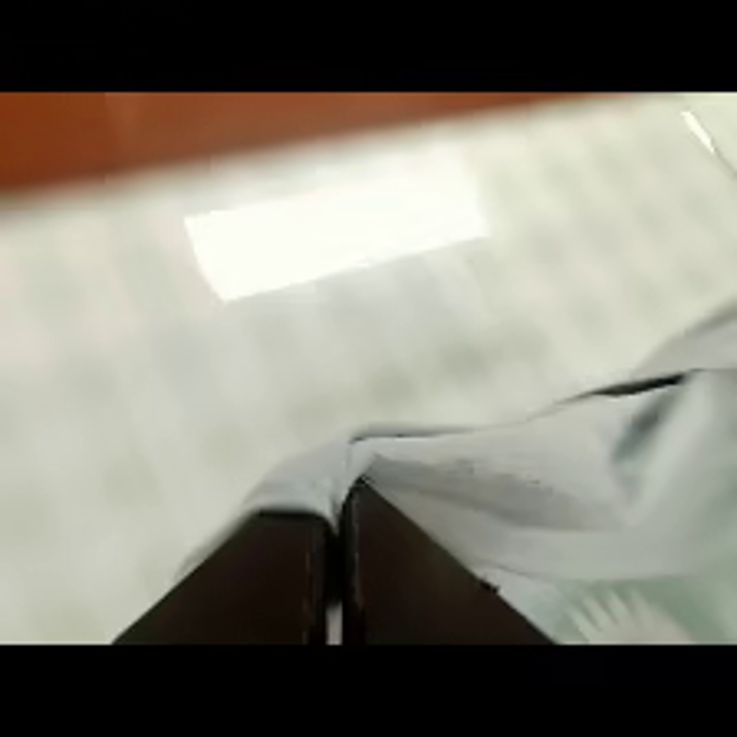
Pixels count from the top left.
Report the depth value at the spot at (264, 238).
68.2 cm.
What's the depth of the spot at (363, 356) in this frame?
Approximately 65.8 cm.
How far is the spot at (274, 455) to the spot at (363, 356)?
Around 11.9 cm.
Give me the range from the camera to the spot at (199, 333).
Close to 62.8 cm.
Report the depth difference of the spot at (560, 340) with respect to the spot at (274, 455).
12.1 cm, approximately.
